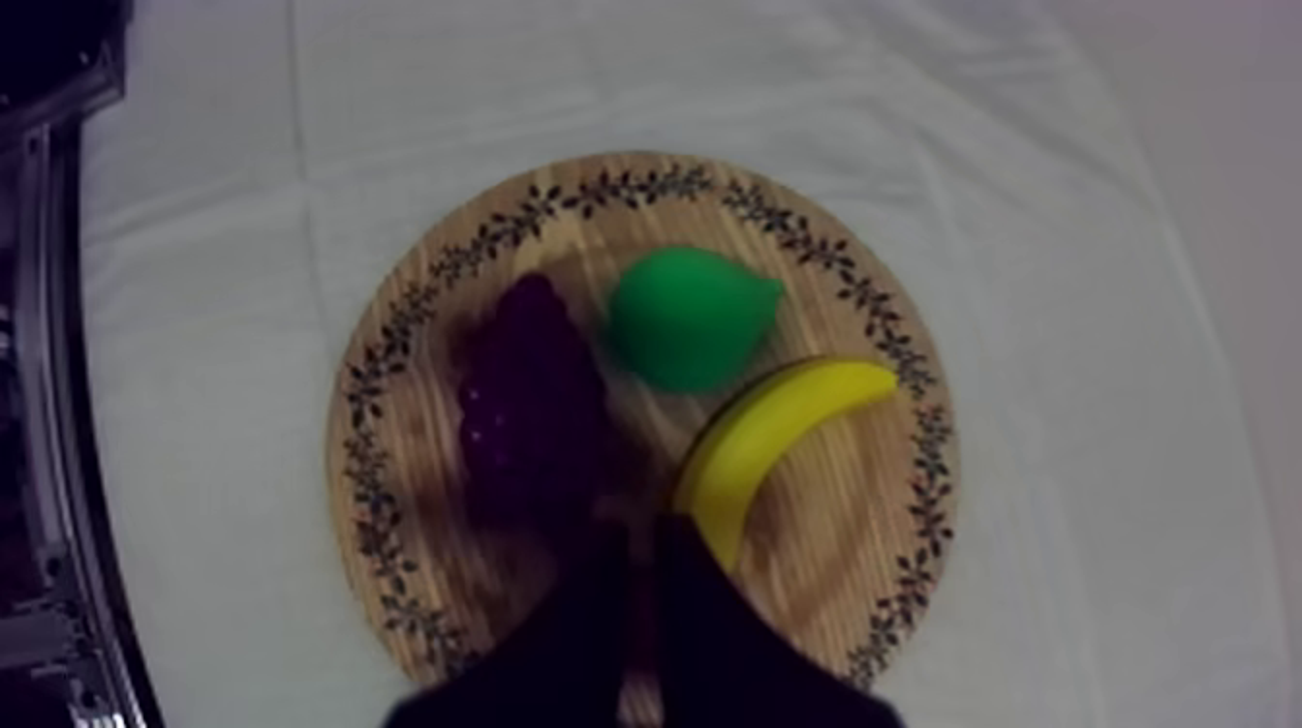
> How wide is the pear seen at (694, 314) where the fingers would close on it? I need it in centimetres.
About 6.8 cm.
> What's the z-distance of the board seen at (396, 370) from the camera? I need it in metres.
About 0.332 m.
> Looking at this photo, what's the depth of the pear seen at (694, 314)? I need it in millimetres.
About 312 mm.
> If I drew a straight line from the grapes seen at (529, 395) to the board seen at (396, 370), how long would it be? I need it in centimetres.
About 7.7 cm.
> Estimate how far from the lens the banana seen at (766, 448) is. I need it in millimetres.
About 323 mm.
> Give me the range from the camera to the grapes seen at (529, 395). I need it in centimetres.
About 30.1 cm.
